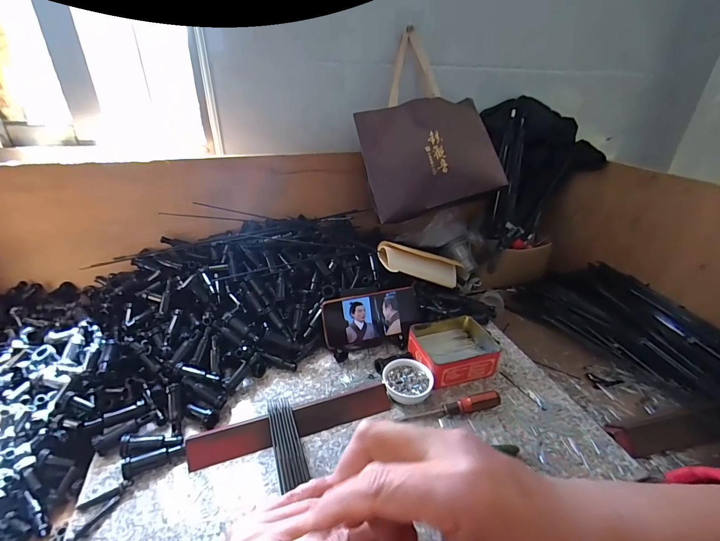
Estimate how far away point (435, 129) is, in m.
0.68
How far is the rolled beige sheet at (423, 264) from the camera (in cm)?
73.8
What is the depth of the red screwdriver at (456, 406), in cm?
47.9
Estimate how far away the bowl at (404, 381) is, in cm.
51.3
